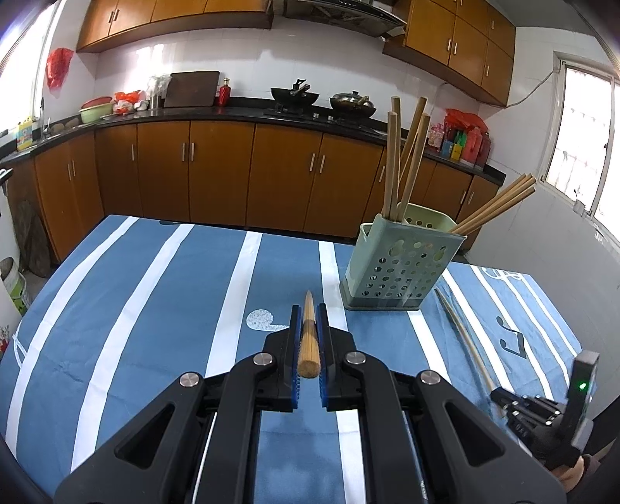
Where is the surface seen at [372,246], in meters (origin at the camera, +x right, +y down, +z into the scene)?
(0.071, -0.006, 0.261)

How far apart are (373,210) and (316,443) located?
149.9cm

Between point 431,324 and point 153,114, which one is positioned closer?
point 431,324

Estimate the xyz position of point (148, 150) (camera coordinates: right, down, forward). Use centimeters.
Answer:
(-96.2, -60.8, 110.2)

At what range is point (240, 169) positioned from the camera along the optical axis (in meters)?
1.280

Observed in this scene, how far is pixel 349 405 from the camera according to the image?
0.064 metres

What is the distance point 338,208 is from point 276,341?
1.462 metres

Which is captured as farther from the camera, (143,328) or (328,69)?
(328,69)

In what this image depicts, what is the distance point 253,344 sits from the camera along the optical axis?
245mm

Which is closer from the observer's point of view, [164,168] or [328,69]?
[164,168]

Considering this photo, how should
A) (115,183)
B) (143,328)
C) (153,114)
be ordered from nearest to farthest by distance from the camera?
1. (143,328)
2. (153,114)
3. (115,183)

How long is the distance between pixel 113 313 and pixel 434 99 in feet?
7.741

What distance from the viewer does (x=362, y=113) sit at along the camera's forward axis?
52.75 inches

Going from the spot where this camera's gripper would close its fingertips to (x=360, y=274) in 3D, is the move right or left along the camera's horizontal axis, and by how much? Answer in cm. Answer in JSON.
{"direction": "right", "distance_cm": 6.3}

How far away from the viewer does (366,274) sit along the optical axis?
11.17 inches

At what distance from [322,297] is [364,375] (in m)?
0.262

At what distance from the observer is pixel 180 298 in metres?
0.271

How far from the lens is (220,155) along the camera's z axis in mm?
1211

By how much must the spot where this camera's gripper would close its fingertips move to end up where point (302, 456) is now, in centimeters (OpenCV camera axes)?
(-0.6, 14.5, 2.2)

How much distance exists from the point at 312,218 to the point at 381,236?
51.15 inches

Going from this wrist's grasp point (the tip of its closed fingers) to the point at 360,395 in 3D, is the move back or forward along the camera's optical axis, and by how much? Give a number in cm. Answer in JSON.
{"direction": "back", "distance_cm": 6.8}

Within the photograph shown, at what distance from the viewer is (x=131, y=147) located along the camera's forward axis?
3.492ft

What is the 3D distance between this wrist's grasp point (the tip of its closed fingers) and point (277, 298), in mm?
187

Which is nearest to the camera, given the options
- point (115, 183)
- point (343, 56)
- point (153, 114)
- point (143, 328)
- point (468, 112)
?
point (143, 328)

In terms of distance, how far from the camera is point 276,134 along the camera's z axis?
1188 millimetres

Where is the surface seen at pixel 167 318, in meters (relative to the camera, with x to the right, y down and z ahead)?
(-0.169, 0.079, 0.241)

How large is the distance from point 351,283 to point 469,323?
234mm
